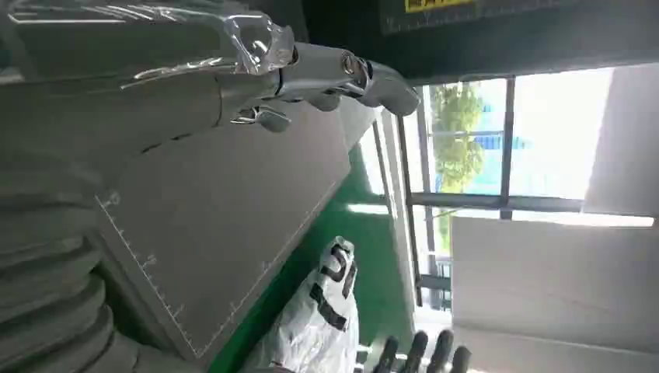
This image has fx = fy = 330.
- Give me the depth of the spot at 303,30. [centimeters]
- 39.1 centimeters
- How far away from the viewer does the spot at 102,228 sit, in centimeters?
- 19.0 centimeters
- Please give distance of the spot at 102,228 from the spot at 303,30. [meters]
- 0.306 meters
